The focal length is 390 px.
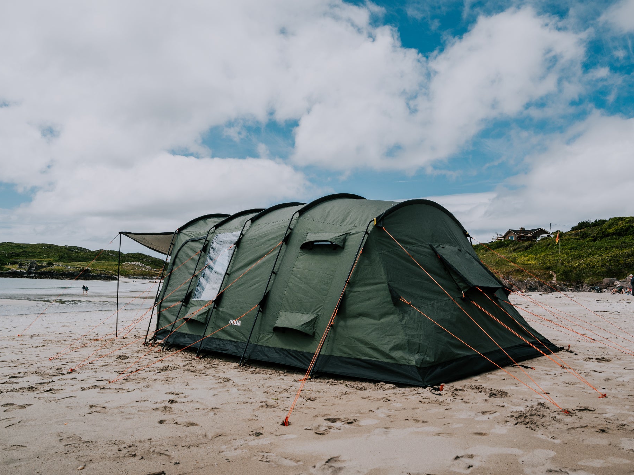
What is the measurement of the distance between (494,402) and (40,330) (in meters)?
13.0

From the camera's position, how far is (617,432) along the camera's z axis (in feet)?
12.1

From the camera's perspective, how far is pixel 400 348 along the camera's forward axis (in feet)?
18.5

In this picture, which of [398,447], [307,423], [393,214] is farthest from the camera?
[393,214]

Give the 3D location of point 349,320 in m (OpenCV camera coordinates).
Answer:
(0.51, 1.29, 6.09)

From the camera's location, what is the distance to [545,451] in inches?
132

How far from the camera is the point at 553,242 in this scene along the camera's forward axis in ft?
137

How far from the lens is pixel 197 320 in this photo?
8236mm

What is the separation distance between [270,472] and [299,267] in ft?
13.4

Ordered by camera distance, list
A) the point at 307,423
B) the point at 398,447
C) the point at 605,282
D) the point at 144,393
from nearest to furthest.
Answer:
the point at 398,447, the point at 307,423, the point at 144,393, the point at 605,282

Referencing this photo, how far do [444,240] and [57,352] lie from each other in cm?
843

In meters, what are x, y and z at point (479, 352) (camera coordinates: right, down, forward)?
(2.56, 1.82, 6.15)

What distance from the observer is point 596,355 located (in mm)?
7365

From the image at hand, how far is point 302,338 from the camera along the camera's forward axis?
252 inches

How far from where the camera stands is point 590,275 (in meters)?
29.0

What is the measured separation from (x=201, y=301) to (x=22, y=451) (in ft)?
15.7

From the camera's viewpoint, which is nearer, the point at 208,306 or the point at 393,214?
the point at 393,214

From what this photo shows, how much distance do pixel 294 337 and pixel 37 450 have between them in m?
3.62

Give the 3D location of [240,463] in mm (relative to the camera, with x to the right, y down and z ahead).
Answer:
(-632, 1885, 3295)

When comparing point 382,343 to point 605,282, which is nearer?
point 382,343

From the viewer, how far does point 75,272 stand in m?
70.8

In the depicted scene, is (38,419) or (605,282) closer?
(38,419)

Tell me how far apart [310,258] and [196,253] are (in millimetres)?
3444
